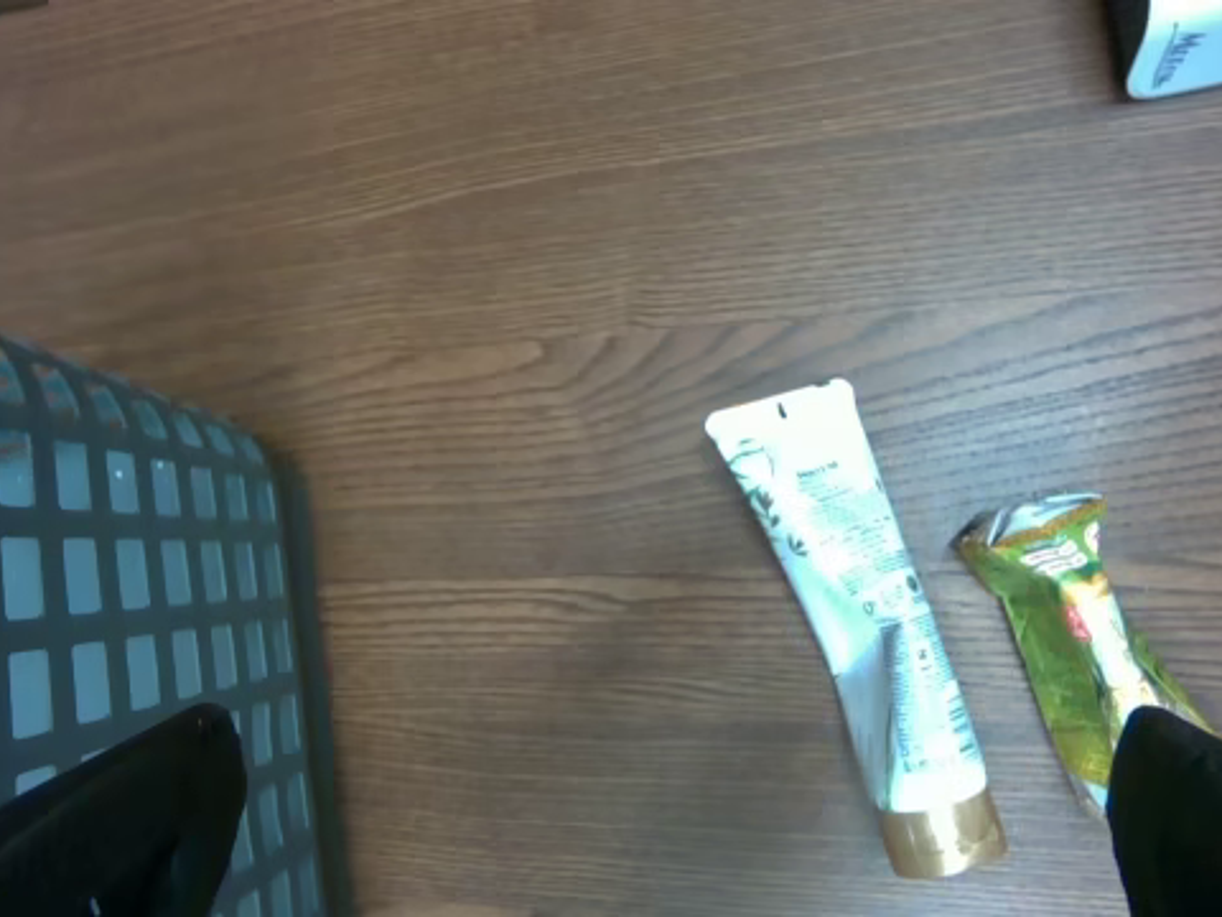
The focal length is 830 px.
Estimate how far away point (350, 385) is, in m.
0.457
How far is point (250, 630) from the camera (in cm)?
36.8
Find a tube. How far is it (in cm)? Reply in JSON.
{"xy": [793, 441], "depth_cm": 37.3}
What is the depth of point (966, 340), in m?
0.390
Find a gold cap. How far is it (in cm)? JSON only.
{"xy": [945, 841], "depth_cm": 32.6}
